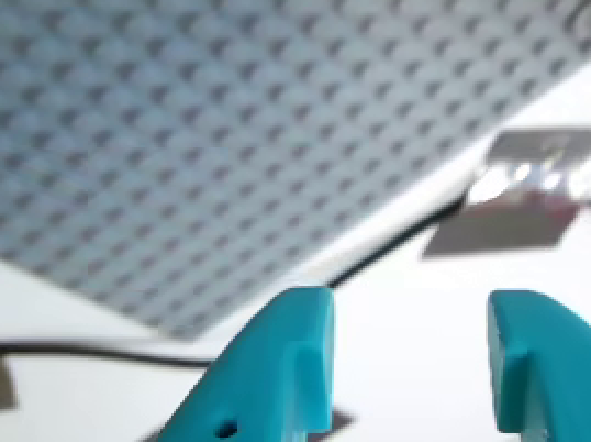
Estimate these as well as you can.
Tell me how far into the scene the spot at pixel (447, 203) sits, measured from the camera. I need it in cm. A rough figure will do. 20 cm
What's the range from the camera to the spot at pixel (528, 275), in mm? 233 mm
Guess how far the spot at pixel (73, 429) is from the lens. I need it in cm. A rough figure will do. 23 cm
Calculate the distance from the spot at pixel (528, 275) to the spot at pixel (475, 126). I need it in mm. 65 mm
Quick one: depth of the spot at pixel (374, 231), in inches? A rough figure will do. 8 in
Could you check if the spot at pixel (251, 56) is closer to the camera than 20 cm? yes
